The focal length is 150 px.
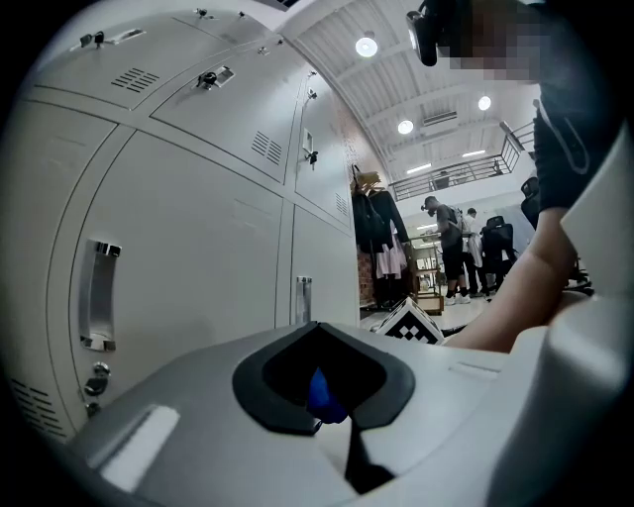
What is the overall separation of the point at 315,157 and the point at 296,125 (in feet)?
0.492

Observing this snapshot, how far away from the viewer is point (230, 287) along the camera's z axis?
17.6 cm

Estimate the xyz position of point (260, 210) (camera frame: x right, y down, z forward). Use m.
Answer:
(-0.095, -0.070, 0.233)

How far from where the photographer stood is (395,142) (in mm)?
3801

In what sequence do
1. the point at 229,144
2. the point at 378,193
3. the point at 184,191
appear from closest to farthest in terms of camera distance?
the point at 184,191, the point at 229,144, the point at 378,193

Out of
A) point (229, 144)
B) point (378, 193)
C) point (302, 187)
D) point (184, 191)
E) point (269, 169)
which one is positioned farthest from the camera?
point (378, 193)

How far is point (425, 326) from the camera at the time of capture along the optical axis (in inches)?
5.60

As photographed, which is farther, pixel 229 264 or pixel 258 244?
pixel 258 244

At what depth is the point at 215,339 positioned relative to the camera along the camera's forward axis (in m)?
0.146

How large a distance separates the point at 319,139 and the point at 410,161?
5.508m

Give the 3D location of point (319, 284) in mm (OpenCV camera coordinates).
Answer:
(4, 70, 318)

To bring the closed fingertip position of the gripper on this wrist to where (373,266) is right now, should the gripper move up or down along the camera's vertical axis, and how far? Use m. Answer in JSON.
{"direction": "down", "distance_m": 0.107}

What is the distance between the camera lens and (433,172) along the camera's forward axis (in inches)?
156.73

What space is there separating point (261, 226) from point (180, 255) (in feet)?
0.405

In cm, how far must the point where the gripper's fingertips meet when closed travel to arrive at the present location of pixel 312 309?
19.0

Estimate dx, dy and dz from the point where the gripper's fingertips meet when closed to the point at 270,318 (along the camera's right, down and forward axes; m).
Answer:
(-0.080, 0.048, 0.103)

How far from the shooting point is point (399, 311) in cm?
15.9

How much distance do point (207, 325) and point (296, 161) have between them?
1.219 feet

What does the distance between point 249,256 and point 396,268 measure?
1.819 m

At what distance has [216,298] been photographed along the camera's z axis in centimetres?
15.9

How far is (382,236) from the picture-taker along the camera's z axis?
4.593 feet

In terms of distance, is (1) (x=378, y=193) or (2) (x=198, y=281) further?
(1) (x=378, y=193)

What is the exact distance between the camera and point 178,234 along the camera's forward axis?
13.6cm

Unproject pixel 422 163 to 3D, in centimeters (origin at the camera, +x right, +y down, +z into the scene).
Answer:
(356.6, -302.8, 403.9)

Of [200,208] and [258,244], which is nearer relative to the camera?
[200,208]

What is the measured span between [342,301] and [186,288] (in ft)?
1.096

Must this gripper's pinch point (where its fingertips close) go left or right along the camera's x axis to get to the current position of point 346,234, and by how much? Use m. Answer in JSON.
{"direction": "right", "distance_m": 0.081}
